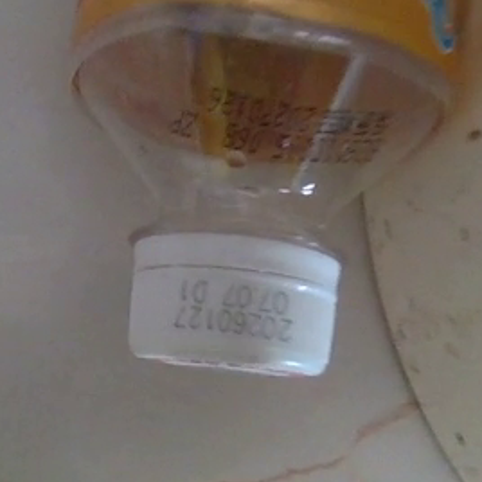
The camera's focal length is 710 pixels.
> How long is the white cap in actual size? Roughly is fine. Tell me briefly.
Physically, the white cap is about 0.03 metres in length.
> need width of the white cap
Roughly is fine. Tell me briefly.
The real width of the white cap is roughly 0.02 metres.
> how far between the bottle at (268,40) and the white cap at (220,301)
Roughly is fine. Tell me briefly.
The distance of the bottle at (268,40) from the white cap at (220,301) is about 0.03 metres.
